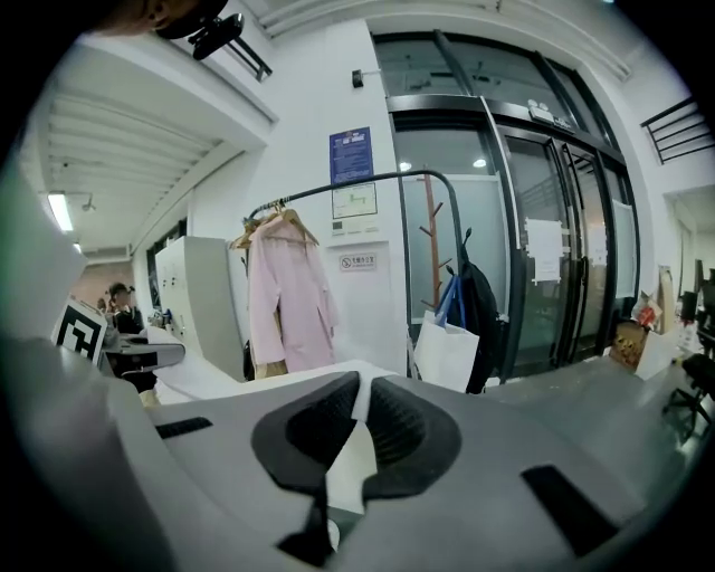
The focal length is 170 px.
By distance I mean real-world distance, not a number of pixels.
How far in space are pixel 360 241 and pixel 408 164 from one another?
2.994 ft

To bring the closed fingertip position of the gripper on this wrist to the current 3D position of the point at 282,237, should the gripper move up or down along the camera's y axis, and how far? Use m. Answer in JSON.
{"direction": "up", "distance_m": 0.270}

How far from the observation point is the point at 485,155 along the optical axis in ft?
3.645

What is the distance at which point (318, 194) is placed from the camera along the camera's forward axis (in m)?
1.081

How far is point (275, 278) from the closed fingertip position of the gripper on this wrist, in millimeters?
607

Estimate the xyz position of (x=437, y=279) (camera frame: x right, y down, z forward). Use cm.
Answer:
(41.3, -5.0, 89.3)

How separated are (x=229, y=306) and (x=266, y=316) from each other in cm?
125.7

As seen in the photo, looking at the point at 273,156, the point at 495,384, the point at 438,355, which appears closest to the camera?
the point at 438,355

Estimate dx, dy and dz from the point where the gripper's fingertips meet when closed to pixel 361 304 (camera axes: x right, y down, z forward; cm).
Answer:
(-0.2, 5.3, 103.9)

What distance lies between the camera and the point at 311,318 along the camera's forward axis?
81.9 cm

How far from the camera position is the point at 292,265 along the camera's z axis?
0.708m

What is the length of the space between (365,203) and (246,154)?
1371 millimetres

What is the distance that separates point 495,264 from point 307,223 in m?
1.557

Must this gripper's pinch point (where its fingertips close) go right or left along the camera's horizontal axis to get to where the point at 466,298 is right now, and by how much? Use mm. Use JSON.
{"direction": "right", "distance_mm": 386}

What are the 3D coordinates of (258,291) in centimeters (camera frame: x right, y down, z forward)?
(-36.4, 0.8, 53.7)

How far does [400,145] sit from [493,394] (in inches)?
96.31

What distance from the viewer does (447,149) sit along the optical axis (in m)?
1.178

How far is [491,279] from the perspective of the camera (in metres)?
1.261

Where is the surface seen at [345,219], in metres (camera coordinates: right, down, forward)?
(-0.112, -0.457, 1.064)

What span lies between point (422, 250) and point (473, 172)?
894 millimetres

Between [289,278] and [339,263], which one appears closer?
[289,278]

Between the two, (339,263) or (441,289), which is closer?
(339,263)

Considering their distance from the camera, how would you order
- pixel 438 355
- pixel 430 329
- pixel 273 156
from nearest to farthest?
pixel 438 355 → pixel 430 329 → pixel 273 156

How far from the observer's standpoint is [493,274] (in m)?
1.250

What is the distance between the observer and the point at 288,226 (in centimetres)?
71.3

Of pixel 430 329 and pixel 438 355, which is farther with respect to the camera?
pixel 430 329

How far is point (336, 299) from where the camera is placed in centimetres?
118.0
